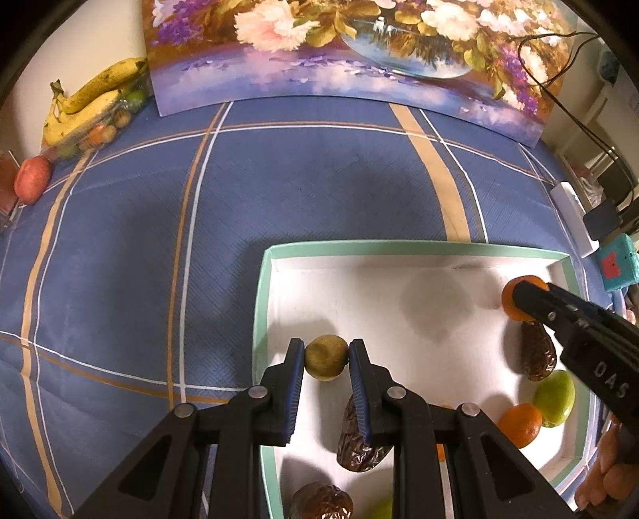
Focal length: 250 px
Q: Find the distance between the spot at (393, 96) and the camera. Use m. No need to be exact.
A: Roughly 0.23 m.
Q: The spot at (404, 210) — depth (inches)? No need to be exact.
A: Roughly 7 in.
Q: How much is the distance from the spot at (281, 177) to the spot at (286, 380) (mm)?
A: Roughly 150 mm.
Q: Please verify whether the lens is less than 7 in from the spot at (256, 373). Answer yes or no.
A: Yes.
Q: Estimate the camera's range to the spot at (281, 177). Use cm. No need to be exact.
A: Roughly 18 cm.
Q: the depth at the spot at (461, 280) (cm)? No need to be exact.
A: Roughly 16 cm.
